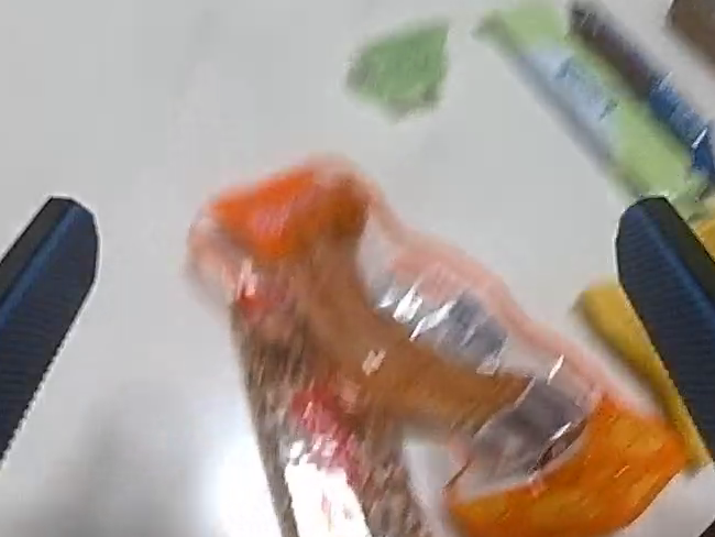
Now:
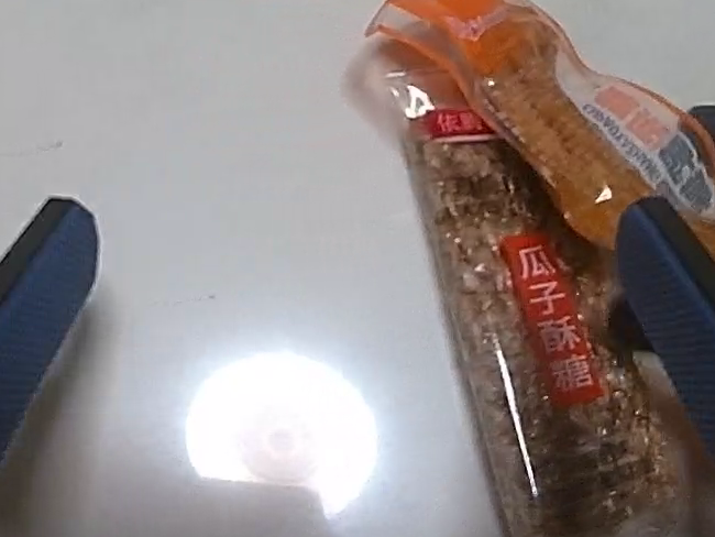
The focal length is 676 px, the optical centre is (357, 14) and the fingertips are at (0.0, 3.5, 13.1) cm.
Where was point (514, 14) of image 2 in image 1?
[319, 198]
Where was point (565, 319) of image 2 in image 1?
[342, 458]
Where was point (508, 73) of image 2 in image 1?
[300, 258]
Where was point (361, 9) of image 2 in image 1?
[202, 199]
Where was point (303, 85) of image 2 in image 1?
[151, 271]
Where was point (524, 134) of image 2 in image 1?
[305, 314]
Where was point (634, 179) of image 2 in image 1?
[413, 341]
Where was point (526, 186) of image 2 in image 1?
[321, 348]
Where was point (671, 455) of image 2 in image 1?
out of view
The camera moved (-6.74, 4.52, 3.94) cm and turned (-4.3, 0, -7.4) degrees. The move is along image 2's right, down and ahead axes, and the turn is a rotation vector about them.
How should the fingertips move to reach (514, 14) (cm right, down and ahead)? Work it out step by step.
Same point in image 1: (319, 198)
Lens distortion: small
Corrected for the turn = (319, 198) rotated by (4.3, 0, 7.4) degrees = (300, 138)
Shift in x = 300 - 514 = -214 px
Pixels from centre = 300 - 357 = -57 px
Depth = (focal length * move right - pixels from centre * move ahead) / shift = (676 * (-6.74) - (-57) * 3.94) / (-214) = (-4556.24 - (-224.58)) / (-214) = -4331.66 / (-214) = 20.2 cm
Right of the camera = (x - centre x) * depth / focal length = (514 - 357) * 20.2 / 676 = 4.7 cm
Down from the camera = (y - centre y) * depth / focal length = (14 - 14) * 20.2 / 676 = 0.0 cm
From the fingertips = (right, down, depth) - fingertips = (4.7, 0.0, 20.2) - (0.0, 3.5, 13.1) = (4.7, -3.5, 7.1) cm
Between the fingers? no
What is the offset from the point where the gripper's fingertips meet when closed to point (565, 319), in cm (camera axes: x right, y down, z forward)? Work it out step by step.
Same point in image 1: (342, 458)
Lens distortion: too large to triangulate
Depth by eye: about 13.6 cm
Right of the camera: about 4.7 cm
Down from the camera: about 6.9 cm
From the fingertips = (right, down, depth) - fingertips = (4.7, 6.9, 13.6) - (0.0, 3.5, 13.1) = (4.7, 3.4, 0.5) cm
Between the fingers? no
